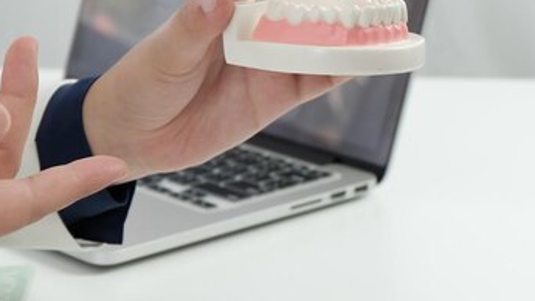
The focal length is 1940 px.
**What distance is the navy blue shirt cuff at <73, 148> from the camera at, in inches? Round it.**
about 40 inches

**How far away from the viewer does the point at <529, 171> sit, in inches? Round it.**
about 47 inches

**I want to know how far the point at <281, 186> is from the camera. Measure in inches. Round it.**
about 44 inches

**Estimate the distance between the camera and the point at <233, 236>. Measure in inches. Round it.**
about 42 inches

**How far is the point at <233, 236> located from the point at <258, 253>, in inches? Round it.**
about 1 inch

